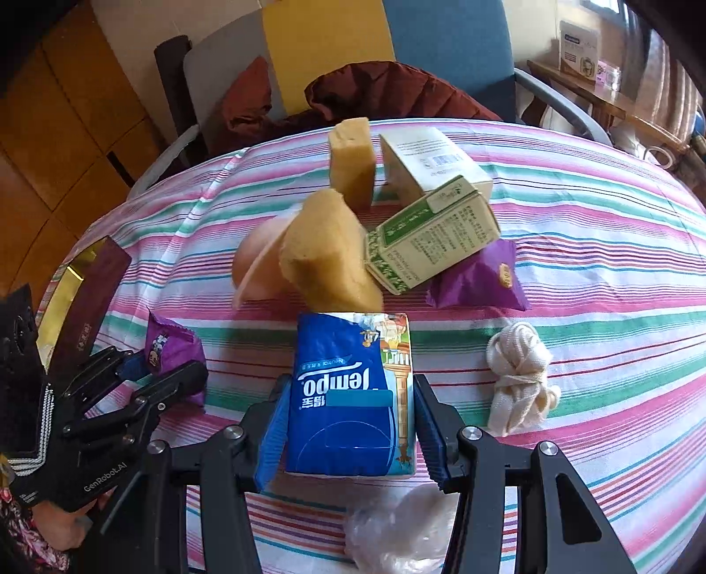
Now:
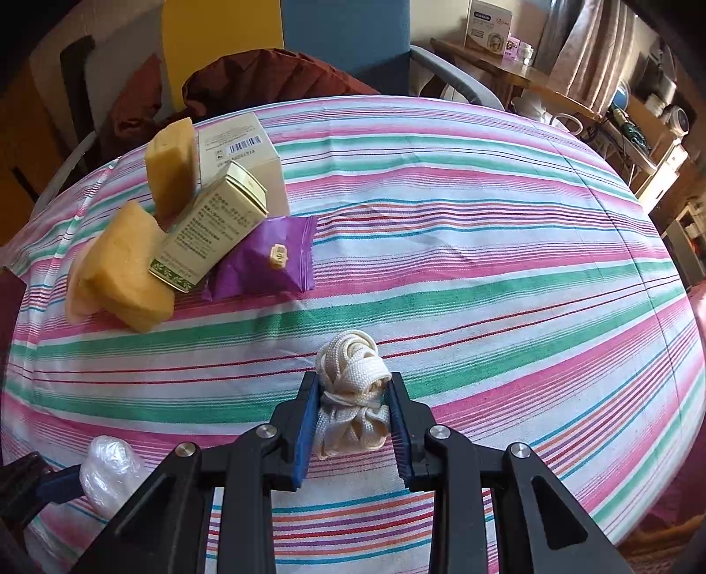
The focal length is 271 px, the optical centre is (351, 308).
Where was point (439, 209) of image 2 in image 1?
[595, 248]
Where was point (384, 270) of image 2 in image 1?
[566, 299]
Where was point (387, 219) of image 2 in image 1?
[561, 252]
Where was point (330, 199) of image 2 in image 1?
[511, 226]
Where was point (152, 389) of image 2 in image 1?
hidden
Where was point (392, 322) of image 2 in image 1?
[577, 344]
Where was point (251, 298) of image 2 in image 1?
[465, 309]
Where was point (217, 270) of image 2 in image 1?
[442, 278]
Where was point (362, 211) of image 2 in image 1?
[542, 241]
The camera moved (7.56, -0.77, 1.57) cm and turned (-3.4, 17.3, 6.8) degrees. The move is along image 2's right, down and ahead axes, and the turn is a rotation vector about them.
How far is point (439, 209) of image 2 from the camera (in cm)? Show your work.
Same point in image 1: (595, 248)
Lens distortion: too large to triangulate
Depth by eye ≈ 18.4 cm
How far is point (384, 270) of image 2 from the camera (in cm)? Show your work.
Same point in image 1: (566, 299)
Lens distortion: too large to triangulate
Depth by eye ≈ 16.0 cm
